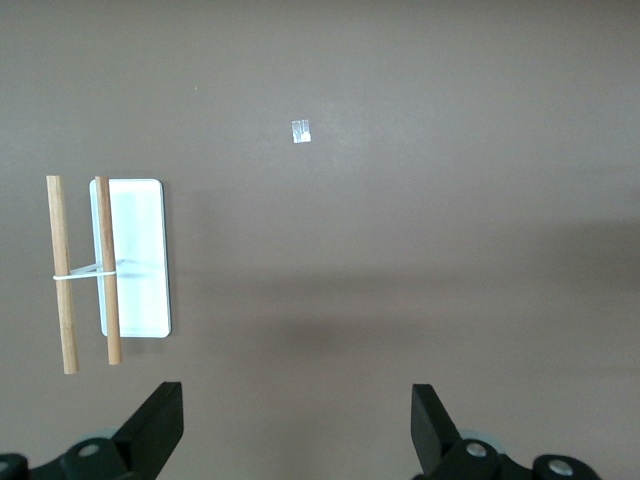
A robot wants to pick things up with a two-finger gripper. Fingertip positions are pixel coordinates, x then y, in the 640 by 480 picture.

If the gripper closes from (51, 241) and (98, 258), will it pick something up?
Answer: Yes

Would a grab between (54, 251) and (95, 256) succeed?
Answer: Yes

